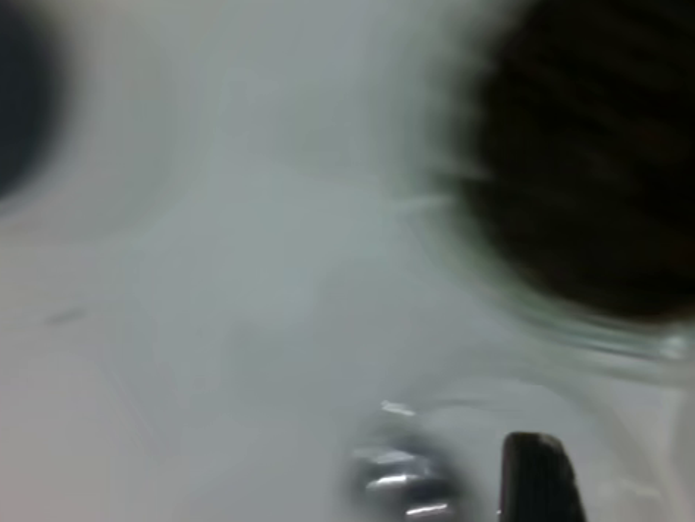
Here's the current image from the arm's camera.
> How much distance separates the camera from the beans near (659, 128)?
22.7cm.
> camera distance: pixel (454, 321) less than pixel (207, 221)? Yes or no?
Yes.
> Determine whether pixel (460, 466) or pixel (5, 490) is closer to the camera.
Pixel (460, 466).
